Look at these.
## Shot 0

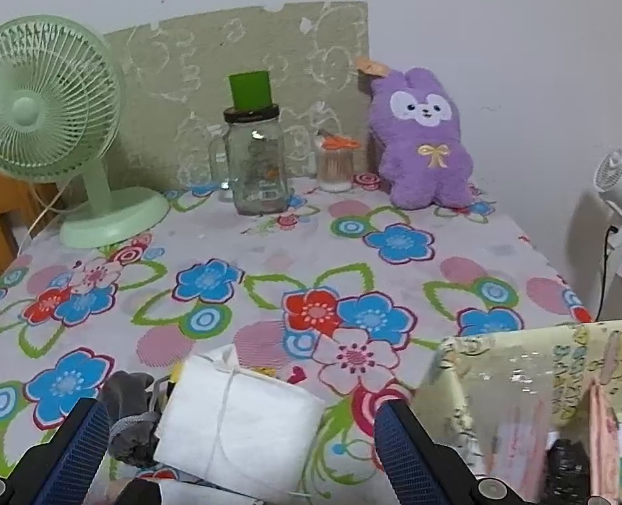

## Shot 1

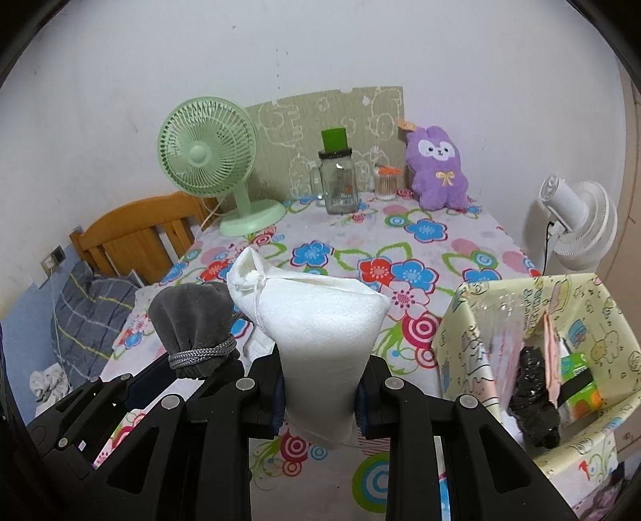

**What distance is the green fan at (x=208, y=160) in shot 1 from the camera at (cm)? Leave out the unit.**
39.2

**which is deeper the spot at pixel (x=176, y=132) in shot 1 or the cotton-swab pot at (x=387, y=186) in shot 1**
cotton-swab pot at (x=387, y=186) in shot 1

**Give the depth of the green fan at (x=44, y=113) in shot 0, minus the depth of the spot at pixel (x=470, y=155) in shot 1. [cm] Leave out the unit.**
-15.4

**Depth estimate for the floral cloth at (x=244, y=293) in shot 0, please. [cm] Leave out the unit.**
39.2

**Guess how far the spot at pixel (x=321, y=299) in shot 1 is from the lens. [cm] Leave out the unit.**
9.0

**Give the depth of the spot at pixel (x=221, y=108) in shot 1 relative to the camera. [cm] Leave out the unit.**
34.2

